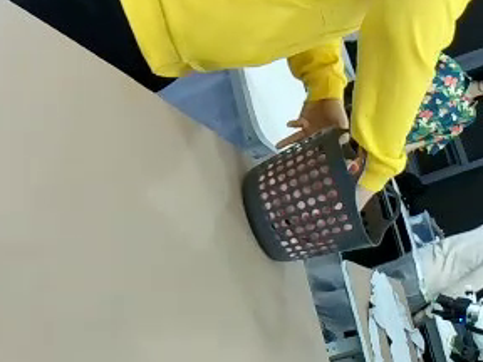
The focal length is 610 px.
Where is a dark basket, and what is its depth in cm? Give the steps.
Location: (301, 203)
Endpoints: (288, 150), (340, 251)
Apparent span = √((340 - 288)² + (251 - 150)²) = 114 px
Real span ≈ 20.6 cm
Depth = focal length · real span / apparent span = 610 · 20.6 / 114 = 110.2 cm
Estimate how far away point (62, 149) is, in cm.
63.2
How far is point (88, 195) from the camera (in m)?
0.66
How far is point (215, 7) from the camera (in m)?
0.86
